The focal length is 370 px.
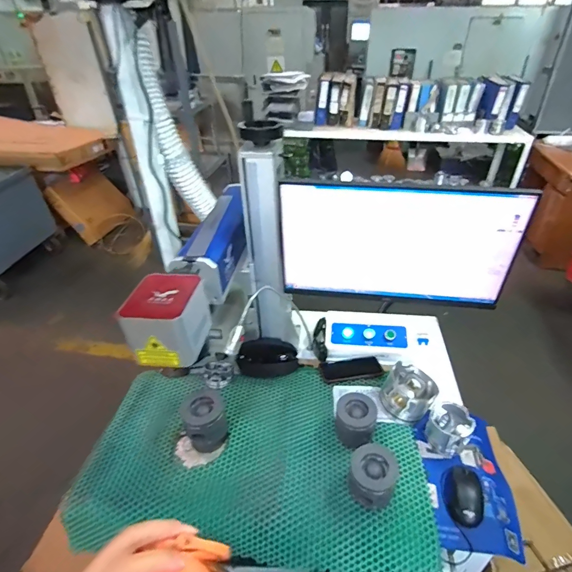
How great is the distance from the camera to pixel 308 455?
2.581 ft

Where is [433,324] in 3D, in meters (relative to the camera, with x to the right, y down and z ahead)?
(0.445, 0.117, 1.080)

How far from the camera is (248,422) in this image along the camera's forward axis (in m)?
0.858

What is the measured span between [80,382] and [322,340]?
1521 millimetres

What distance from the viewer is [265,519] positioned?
71.4 centimetres

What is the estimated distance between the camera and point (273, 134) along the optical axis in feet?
2.500

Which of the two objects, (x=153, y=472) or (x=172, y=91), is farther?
(x=172, y=91)

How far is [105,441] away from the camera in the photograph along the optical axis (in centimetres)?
83.4

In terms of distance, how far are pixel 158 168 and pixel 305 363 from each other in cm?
64.0

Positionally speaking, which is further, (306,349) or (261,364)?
(306,349)

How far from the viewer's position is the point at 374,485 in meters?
0.675

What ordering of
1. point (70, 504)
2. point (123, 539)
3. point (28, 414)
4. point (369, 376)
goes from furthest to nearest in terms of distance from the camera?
point (28, 414) → point (369, 376) → point (70, 504) → point (123, 539)

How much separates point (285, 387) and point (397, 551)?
40.9 centimetres

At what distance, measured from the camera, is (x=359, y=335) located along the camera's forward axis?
1062 mm

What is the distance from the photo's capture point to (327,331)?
109.3 centimetres

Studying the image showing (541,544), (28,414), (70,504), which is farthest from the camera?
(28,414)

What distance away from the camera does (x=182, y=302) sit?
0.585 meters

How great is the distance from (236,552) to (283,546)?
0.090 m

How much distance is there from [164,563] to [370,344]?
2.818ft

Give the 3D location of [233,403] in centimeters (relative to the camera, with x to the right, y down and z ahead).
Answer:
(-12.5, 28.8, 90.1)

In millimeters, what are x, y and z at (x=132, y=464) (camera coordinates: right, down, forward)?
(-325, 381, 794)

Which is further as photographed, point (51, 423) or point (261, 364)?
point (51, 423)

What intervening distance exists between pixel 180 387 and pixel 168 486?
9.61 inches
